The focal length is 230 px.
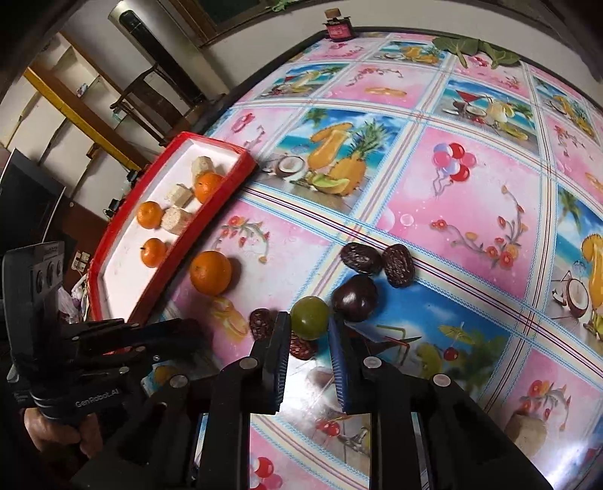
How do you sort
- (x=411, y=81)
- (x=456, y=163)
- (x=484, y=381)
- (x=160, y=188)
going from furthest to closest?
(x=160, y=188) > (x=411, y=81) > (x=456, y=163) > (x=484, y=381)

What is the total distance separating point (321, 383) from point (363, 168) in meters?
0.171

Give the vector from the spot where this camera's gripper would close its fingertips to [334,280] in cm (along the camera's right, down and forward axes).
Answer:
(1.8, -2.1, 3.0)

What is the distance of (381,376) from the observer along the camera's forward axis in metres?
0.070

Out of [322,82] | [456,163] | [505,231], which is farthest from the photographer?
[322,82]

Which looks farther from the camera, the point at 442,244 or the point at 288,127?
the point at 288,127

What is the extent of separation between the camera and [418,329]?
127 mm

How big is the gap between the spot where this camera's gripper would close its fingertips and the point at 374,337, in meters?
0.043

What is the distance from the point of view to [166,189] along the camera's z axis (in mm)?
291

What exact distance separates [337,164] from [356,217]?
0.061m

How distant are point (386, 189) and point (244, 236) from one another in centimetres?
12.9

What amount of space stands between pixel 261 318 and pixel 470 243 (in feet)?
0.504

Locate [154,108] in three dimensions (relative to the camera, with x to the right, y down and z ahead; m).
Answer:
(-1.045, -1.026, 1.070)

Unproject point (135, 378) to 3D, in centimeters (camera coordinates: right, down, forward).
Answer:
(-10.5, 7.3, 9.8)

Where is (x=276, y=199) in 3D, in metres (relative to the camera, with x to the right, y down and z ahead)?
(-0.028, -0.055, 0.208)

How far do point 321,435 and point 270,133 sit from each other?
1.011 feet

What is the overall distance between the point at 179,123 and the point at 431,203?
5.635 feet

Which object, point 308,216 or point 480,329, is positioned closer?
point 480,329

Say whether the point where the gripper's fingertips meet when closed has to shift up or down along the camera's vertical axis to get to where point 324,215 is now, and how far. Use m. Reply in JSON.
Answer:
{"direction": "up", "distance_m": 0.071}

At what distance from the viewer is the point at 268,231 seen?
196 millimetres

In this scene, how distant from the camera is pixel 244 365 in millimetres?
77

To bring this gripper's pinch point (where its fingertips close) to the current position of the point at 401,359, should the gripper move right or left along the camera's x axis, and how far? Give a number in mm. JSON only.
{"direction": "right", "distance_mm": 56}

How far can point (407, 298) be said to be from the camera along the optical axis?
0.448 feet

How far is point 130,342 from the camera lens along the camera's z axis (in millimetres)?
141

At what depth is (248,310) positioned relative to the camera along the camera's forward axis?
174 mm

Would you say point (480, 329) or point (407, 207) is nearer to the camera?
point (480, 329)

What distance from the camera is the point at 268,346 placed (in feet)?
0.301
